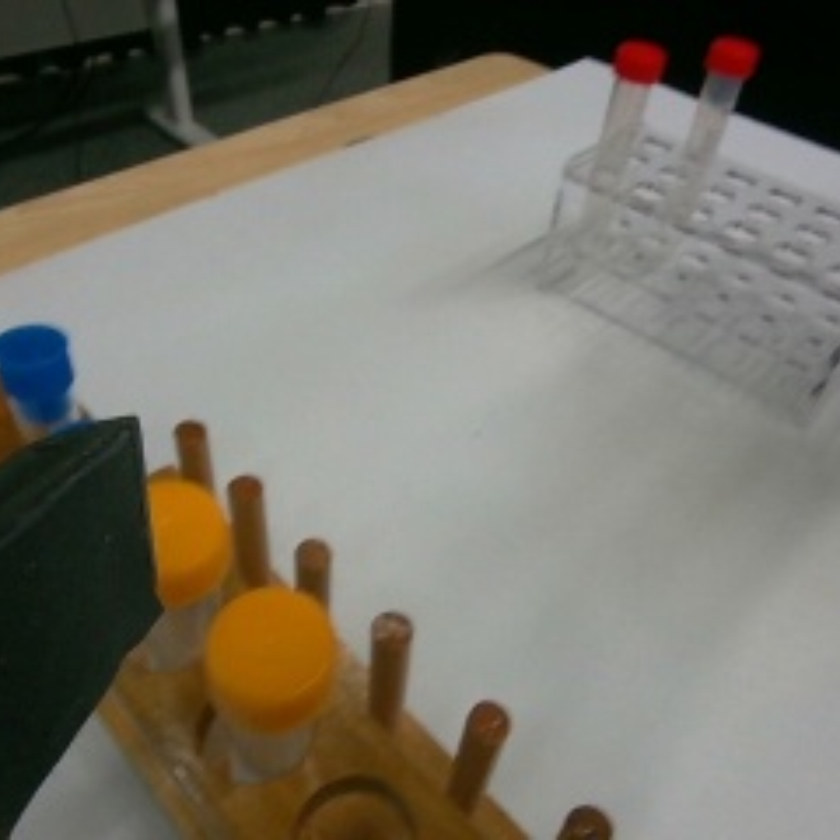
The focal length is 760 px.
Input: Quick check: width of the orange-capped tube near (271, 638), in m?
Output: Roughly 0.019 m
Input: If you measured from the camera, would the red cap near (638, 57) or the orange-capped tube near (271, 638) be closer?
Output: The orange-capped tube
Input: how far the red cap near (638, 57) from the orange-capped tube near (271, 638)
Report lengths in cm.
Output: Roughly 30.8 cm
